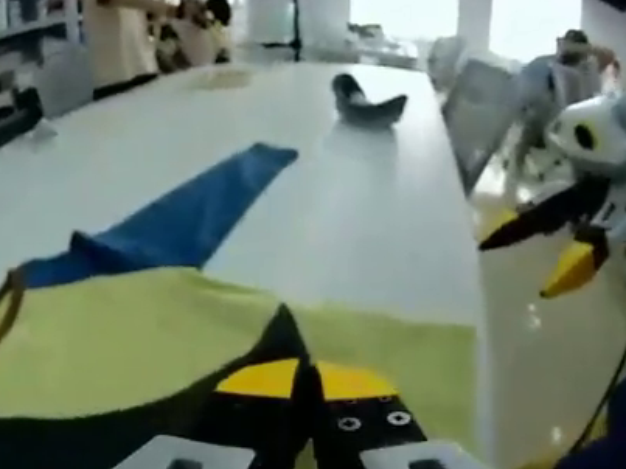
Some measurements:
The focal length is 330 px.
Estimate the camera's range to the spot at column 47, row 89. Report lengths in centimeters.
It's 138.5 cm away.
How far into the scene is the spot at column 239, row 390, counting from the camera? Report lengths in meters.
It's about 0.088 m away.
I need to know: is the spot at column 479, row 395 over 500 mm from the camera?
no
